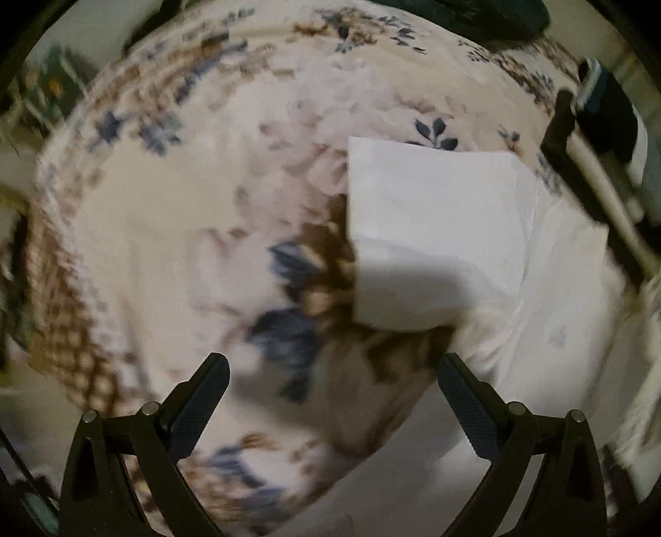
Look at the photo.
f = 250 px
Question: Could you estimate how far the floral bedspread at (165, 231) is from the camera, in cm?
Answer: About 16.0 centimeters.

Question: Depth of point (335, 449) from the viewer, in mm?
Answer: 141 millimeters from the camera.

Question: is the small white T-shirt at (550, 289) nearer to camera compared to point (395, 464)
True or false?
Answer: False

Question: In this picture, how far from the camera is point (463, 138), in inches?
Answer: Maybe 7.4 inches.

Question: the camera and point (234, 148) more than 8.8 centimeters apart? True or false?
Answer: True

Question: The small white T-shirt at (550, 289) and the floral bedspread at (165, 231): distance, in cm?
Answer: Best guess: 31.8 centimeters.

